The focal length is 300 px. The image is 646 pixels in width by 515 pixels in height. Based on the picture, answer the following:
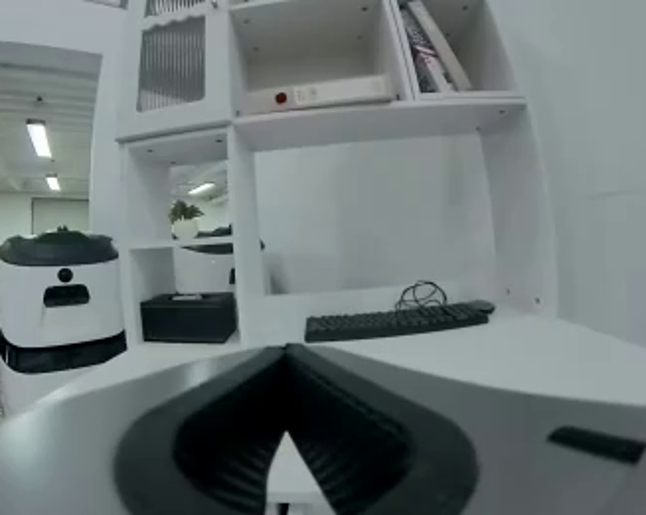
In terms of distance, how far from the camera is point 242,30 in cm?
63.6

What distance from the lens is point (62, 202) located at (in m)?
3.474

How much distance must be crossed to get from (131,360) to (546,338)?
2.811 ft

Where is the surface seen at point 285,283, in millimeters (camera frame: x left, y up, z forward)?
(209, -148, 1684)

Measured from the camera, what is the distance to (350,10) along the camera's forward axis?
0.614 metres

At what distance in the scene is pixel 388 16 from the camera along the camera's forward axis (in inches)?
22.30

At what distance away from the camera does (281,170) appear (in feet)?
5.218

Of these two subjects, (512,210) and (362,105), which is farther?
(512,210)

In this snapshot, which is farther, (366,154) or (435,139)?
(366,154)

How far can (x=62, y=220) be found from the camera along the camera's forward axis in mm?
3485

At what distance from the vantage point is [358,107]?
0.582m

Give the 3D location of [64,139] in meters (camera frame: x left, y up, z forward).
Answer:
(3.272, 1.401, 2.729)

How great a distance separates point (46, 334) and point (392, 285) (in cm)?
131.9

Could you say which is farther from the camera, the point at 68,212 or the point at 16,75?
the point at 68,212

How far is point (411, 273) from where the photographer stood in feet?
3.811

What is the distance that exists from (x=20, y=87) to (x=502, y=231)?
3666 millimetres

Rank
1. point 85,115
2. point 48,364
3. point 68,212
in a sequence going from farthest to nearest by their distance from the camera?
1. point 68,212
2. point 85,115
3. point 48,364

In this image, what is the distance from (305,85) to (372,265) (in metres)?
0.855

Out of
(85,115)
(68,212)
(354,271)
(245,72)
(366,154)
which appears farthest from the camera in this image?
(68,212)

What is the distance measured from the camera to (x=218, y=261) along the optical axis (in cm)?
136.3

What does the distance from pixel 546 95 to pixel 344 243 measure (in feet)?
3.173

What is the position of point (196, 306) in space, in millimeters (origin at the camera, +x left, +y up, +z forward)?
(288, -121, 655)

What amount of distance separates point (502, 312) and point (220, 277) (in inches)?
44.58
